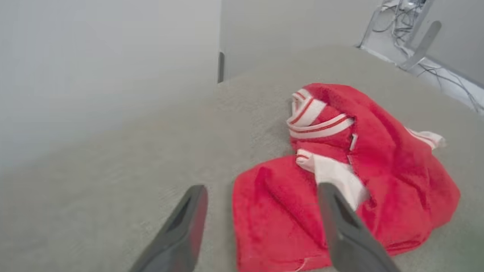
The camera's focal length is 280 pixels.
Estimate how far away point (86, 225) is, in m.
0.231
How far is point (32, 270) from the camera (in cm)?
19.9
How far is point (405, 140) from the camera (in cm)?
30.3
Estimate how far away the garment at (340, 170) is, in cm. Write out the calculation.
True span ~ 21.5 cm
Opposite edges: (233, 190), (431, 154)
Span in the image = sqrt((431 - 233)**2 + (190 - 154)**2) = 201 px
Distance = focal length * true span / span in the image = 280 * 21.5 / 201 = 30.0 cm
